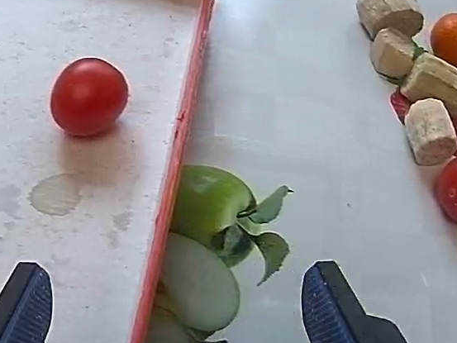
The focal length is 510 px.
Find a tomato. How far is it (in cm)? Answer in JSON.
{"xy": [88, 96], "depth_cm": 20.5}
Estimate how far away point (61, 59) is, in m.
0.251
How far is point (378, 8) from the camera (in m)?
0.271
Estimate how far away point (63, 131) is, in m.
0.223
